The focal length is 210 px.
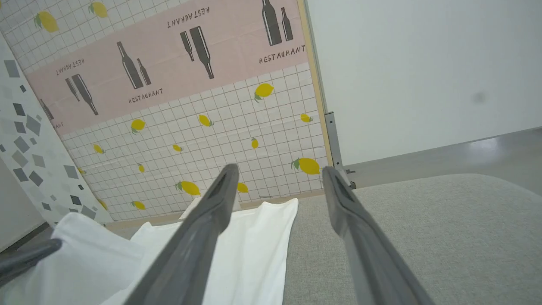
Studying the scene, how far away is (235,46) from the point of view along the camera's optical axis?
77.8cm

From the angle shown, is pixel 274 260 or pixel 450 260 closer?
pixel 450 260

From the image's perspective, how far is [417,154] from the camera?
3.353 ft

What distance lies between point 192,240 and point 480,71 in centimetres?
126.6

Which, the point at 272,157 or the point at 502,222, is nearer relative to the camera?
the point at 502,222

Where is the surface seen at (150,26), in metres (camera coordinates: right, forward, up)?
(-0.454, 0.787, 0.476)

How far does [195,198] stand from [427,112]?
1.179 meters

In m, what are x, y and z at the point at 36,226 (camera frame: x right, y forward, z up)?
(-1.817, 1.570, -0.578)

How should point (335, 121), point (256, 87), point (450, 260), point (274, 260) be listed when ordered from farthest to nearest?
point (335, 121), point (256, 87), point (274, 260), point (450, 260)

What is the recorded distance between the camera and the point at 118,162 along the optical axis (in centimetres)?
105.4

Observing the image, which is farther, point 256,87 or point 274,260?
point 256,87

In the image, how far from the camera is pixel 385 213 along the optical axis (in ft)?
1.092

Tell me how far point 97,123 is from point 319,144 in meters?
1.025

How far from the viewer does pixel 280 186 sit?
0.978 meters

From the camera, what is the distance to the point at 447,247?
0.824ft

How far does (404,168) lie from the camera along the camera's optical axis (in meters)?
1.048

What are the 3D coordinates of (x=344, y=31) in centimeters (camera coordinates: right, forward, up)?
(30.9, 87.1, 50.5)

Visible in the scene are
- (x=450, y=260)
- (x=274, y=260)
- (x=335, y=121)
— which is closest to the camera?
(x=450, y=260)

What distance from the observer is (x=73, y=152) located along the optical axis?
1066 millimetres

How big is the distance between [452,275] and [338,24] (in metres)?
0.929

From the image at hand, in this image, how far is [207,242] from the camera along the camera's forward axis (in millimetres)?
73

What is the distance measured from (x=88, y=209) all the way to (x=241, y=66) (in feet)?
4.020

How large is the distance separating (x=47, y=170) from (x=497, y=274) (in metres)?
1.754
